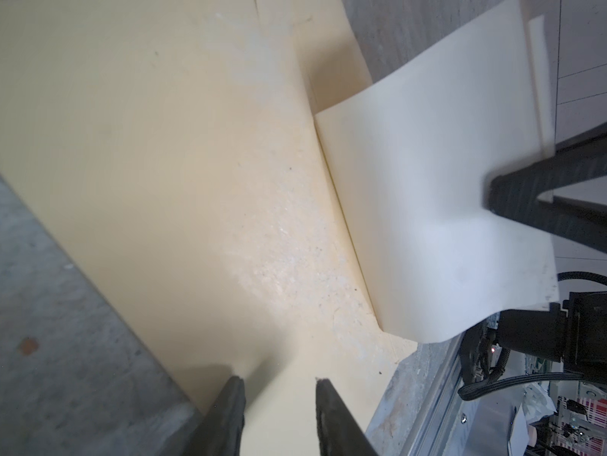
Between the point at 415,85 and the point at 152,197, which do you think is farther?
the point at 415,85

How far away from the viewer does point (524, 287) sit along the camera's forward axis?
14.3cm

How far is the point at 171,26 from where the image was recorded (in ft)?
0.25

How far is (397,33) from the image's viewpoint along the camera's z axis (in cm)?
17.8

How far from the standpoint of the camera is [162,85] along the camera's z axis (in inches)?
2.91

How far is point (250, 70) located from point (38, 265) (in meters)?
0.09

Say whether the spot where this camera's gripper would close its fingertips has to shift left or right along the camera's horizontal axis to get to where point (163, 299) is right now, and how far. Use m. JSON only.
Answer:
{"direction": "left", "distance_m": 0.033}

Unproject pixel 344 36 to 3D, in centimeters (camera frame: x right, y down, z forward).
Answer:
(2.0, -9.0, 13.7)

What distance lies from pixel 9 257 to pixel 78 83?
42mm

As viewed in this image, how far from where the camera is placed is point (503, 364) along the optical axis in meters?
0.38

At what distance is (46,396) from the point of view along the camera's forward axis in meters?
0.06

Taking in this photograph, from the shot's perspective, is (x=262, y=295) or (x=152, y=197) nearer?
(x=152, y=197)

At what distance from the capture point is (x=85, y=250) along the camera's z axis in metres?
0.06

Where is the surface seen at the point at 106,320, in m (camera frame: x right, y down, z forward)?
(-0.054, 0.023, 0.063)

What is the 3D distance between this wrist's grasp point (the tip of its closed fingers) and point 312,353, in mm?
35

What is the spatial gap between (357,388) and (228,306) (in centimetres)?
10.6

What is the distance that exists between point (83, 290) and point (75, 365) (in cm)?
1.8

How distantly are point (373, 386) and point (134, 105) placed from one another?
18.6 centimetres

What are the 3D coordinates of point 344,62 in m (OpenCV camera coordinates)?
(0.020, -0.078, 0.137)

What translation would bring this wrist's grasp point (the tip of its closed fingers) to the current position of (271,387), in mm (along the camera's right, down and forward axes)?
(-4, 8, 14)

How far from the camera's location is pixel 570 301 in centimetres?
29.5

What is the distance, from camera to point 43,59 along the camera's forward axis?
56mm

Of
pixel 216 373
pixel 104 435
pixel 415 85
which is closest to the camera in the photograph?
pixel 104 435

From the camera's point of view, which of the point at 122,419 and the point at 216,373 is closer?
the point at 122,419

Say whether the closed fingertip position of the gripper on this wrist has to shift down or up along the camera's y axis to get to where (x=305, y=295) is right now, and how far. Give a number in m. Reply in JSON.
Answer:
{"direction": "up", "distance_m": 0.026}

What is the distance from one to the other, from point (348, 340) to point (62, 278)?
13.0cm

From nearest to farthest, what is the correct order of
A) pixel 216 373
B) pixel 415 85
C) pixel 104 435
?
pixel 104 435 < pixel 216 373 < pixel 415 85
